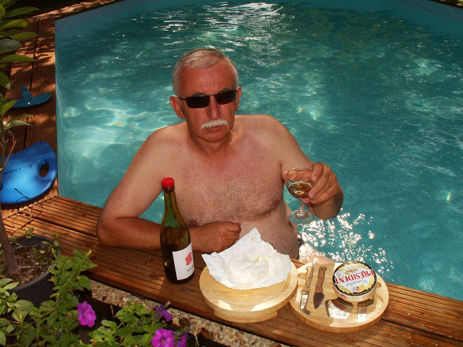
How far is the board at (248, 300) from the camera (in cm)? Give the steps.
Edge pixels: (199, 288), (297, 283)
Physical size ≈ 25.2 cm
Size in pixels = √((297 − 199)² + (288 − 283)²) = 98 px
Focal length ≈ 470 px
Distance = focal length × physical size ÷ size in pixels = 470 × 25.2 ÷ 98 = 120.9 cm
